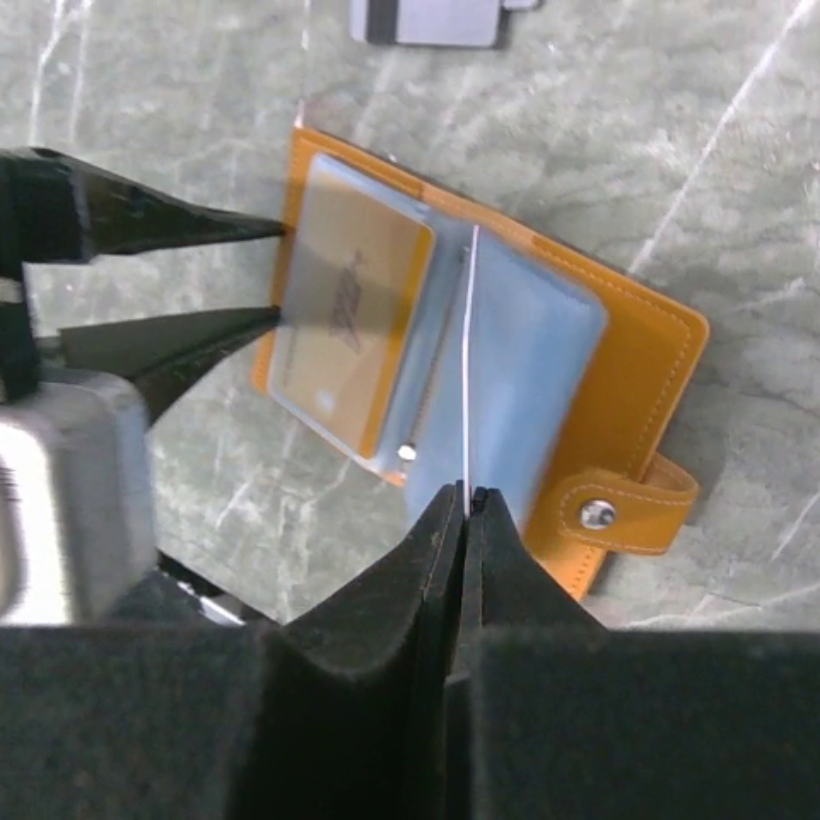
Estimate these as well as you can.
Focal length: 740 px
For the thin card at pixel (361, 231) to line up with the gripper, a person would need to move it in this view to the right.
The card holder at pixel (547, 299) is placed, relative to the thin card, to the right in this shot.
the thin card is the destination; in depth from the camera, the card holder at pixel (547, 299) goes farther
